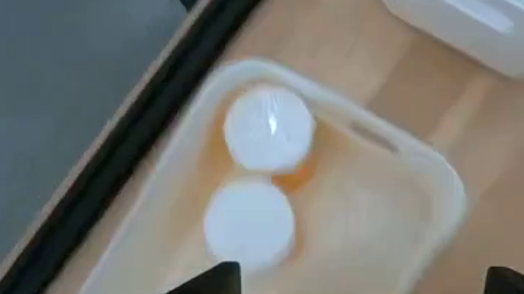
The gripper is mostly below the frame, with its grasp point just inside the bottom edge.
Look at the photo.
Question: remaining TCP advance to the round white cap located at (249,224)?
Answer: 11.0 centimetres

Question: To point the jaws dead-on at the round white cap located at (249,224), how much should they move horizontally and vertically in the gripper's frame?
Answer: left: 4.5 centimetres, then down: 2.8 centimetres

